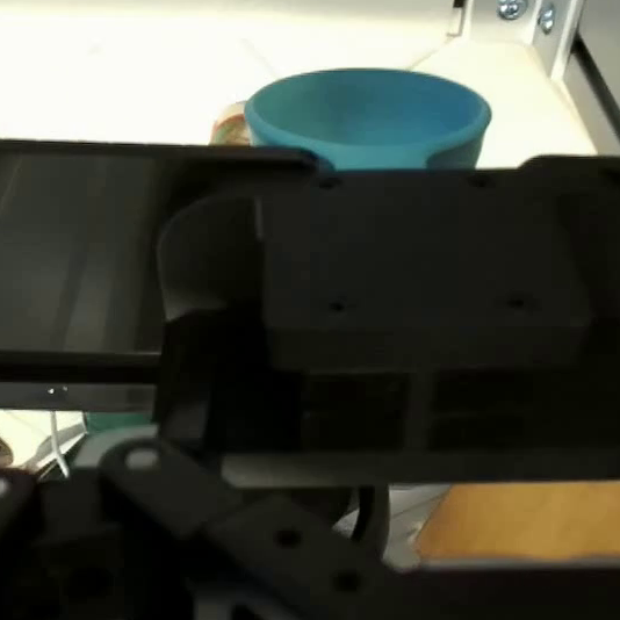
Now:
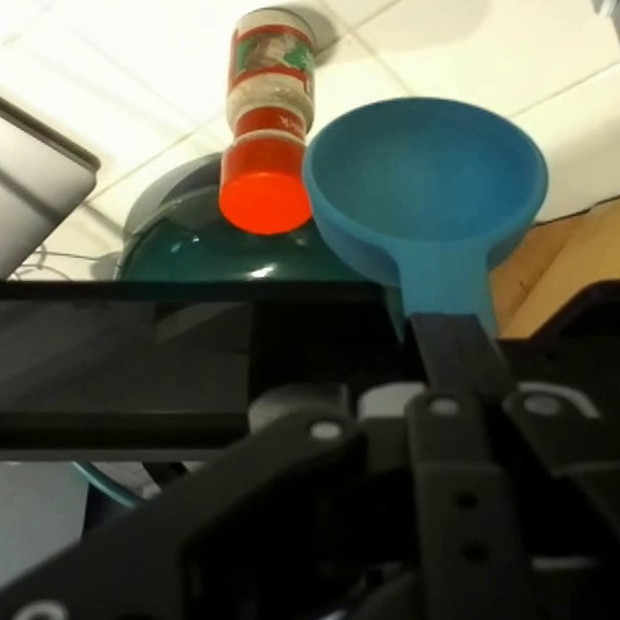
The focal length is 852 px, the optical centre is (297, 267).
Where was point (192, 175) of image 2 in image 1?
hidden
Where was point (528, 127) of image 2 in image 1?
hidden
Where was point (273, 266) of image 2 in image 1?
hidden
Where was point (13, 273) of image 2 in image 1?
out of view
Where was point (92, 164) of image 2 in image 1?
hidden
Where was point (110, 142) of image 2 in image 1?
hidden
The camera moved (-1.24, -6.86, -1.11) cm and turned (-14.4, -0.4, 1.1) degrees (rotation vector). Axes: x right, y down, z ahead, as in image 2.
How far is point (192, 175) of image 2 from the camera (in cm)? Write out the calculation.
In image 1: hidden, so can't triangulate
Depth by eye ≈ 54.0 cm
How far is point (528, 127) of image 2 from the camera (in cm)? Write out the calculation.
In image 1: hidden, so can't triangulate
Depth by eye ≈ 50.3 cm
